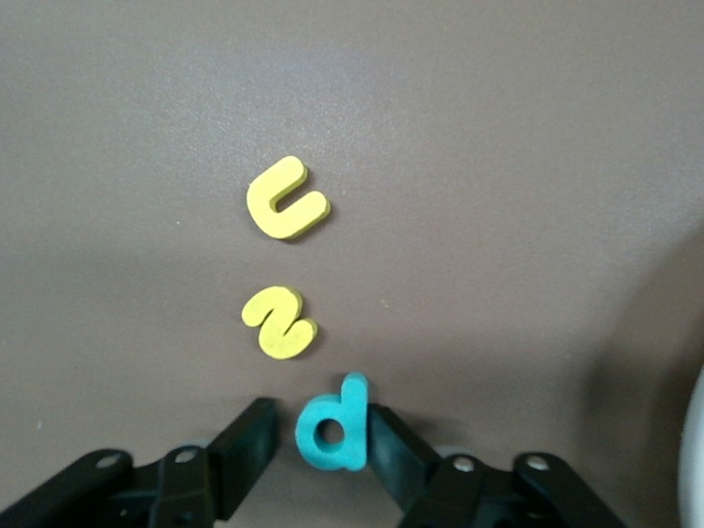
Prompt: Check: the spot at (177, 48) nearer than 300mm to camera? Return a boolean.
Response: True

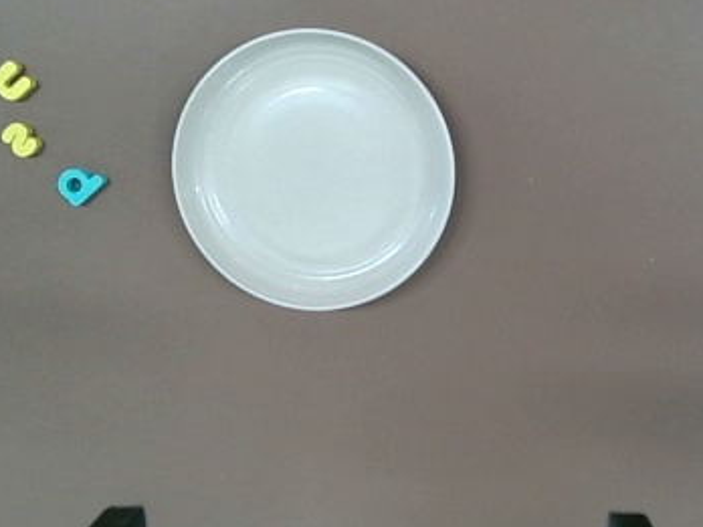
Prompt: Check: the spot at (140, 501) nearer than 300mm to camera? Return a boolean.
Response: False

